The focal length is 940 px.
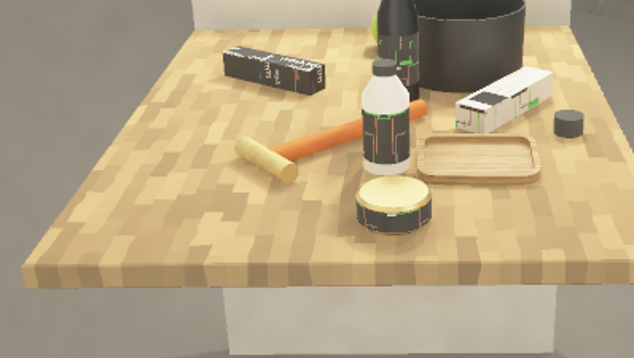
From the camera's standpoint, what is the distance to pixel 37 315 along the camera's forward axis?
234.4 centimetres

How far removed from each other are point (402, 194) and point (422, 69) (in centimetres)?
42.3

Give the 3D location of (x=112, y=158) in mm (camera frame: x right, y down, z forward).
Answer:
(-267, -28, 1263)

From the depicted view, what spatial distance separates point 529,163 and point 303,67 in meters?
0.413

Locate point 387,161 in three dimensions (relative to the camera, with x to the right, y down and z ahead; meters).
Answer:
(0.088, -0.022, 1.161)

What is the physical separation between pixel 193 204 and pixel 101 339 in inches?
47.55

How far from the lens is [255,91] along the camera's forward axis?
4.784 feet

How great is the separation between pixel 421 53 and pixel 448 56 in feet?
0.150

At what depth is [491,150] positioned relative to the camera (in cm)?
121.0

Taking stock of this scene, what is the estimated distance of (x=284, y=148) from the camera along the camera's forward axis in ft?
3.945

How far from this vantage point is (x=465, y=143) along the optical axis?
123.3 centimetres

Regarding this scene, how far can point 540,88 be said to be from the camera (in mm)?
1343

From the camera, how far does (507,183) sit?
3.692 feet

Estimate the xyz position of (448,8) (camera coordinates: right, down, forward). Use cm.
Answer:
(21.9, -28.4, 154.4)

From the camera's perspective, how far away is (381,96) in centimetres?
112.8

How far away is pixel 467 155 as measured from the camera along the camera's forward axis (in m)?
1.202
